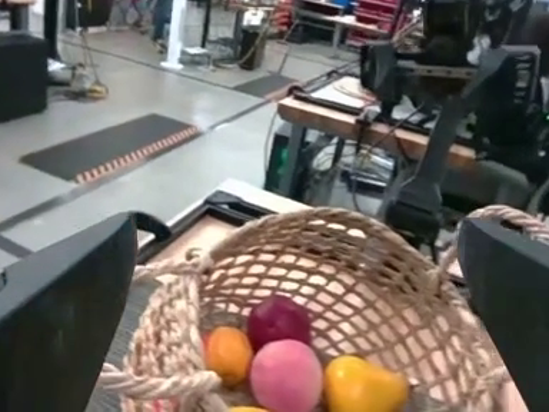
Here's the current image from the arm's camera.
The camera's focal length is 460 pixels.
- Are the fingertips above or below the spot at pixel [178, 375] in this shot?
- The fingertips appear above the spot at pixel [178, 375] in the shot.
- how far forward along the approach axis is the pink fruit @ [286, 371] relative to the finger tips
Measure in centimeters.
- I'd say 27 centimeters.
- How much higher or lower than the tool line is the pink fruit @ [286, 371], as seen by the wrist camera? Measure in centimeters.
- Shift 31 centimeters down to line up.
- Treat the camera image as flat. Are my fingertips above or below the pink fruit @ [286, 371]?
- In the camera image, the fingertips are above the pink fruit @ [286, 371].
